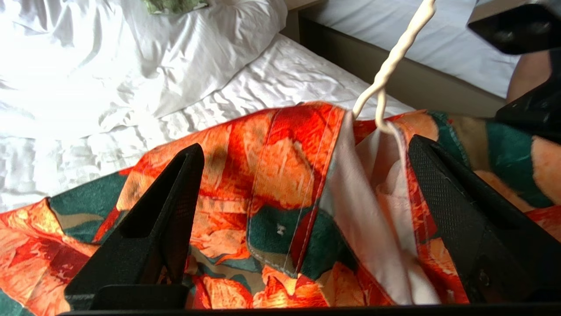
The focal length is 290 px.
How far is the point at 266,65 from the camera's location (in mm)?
868

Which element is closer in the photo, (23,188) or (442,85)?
(23,188)

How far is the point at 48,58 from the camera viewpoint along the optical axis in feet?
2.201

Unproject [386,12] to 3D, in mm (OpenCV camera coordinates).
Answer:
(489, -681, 1272)

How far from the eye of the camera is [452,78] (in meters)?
1.189

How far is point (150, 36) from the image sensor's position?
69.9 cm

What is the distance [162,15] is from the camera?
70.1 centimetres

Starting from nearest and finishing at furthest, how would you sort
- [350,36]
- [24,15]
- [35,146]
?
[24,15] → [35,146] → [350,36]

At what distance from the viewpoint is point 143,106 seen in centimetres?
73.9

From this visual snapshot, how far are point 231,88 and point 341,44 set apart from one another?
1.082m

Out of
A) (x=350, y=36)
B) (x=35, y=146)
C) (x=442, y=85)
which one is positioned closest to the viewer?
(x=35, y=146)

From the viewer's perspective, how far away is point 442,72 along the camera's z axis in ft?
3.979

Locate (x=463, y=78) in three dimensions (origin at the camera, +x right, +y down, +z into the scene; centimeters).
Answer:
(75.6, -34.4, 114.8)

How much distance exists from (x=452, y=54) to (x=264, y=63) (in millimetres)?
797

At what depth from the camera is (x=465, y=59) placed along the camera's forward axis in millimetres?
1099

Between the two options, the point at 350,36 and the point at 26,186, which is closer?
the point at 26,186

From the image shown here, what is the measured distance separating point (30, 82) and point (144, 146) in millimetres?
334

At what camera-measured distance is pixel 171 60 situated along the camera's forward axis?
734 mm

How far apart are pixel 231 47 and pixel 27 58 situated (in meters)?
0.490

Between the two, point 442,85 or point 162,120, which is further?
point 442,85

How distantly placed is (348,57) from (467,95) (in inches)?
27.96

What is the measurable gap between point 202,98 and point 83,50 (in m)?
0.295

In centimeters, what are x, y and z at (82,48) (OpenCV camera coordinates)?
(-47.1, -27.4, 67.1)
